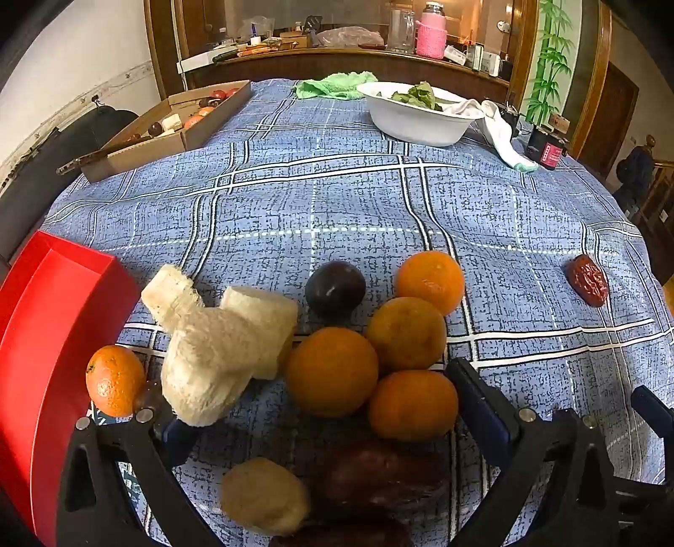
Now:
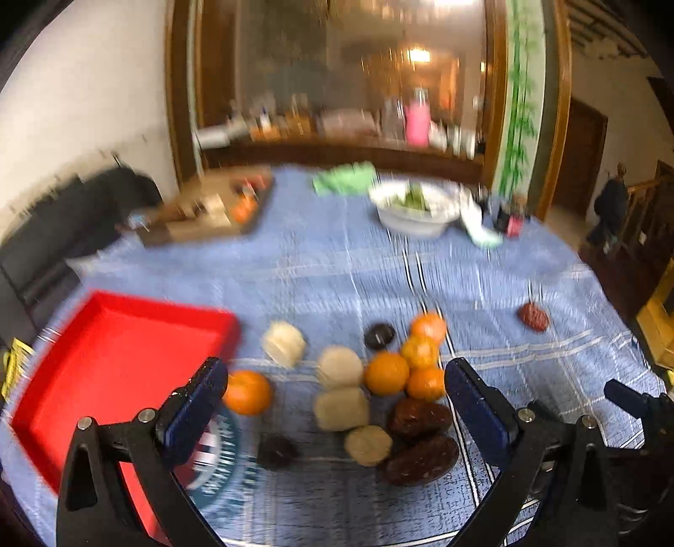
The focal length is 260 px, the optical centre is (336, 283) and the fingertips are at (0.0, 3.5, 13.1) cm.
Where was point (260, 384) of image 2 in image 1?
[114, 371]
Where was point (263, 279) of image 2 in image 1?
[189, 199]
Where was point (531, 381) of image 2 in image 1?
[581, 390]
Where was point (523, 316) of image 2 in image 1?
[576, 275]
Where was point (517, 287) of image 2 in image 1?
[568, 228]
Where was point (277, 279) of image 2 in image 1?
[206, 197]
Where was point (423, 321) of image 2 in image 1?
[423, 263]
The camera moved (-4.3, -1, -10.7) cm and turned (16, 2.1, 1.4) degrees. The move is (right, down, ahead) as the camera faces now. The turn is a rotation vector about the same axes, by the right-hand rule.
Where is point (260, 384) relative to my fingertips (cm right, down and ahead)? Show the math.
Same point in image 1: (114, 371)
Lens distortion: too large to triangulate
Depth: about 17.0 cm
Right of the camera: about -5.5 cm
Down from the camera: about 7.2 cm
Offset = (right, down, depth) - fingertips = (-5.5, 7.2, 17.0) - (0.0, 3.5, 13.1) = (-5.5, 3.7, 3.9) cm
Between the fingers? no
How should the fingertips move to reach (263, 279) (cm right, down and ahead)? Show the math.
Same point in image 1: (189, 199)
Lens distortion: too large to triangulate
Depth: about 28.6 cm
Right of the camera: about -8.3 cm
Down from the camera: about -0.5 cm
Offset = (right, down, depth) - fingertips = (-8.3, -0.5, 28.6) - (0.0, 3.5, 13.1) = (-8.3, -4.0, 15.5) cm
Between the fingers? no
